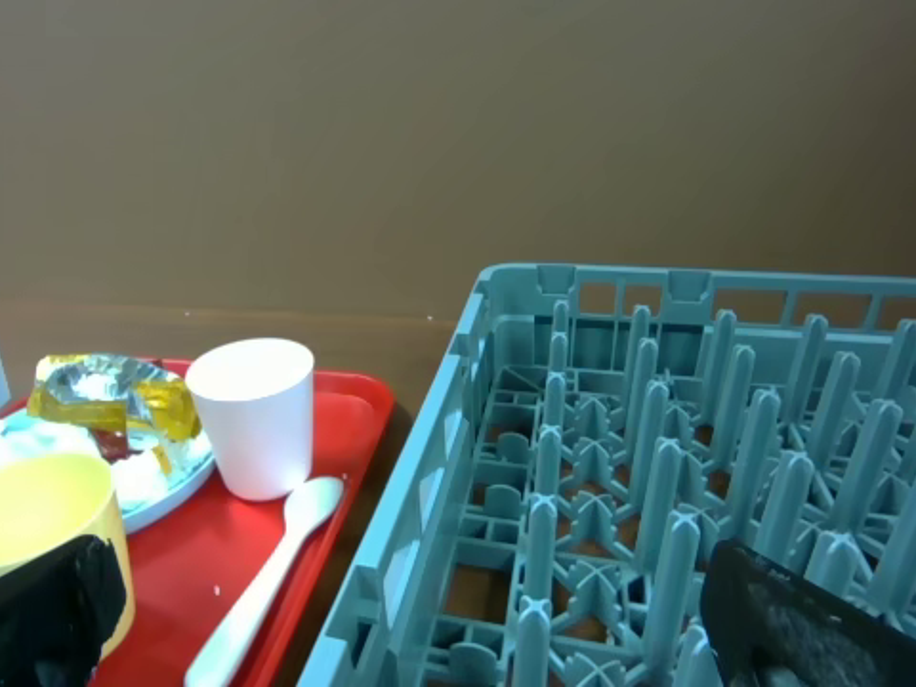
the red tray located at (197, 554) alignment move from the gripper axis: 4.7 inches left; 7.2 inches down.
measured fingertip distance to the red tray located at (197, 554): 11.5 inches.
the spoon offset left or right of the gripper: 2.3 inches left.
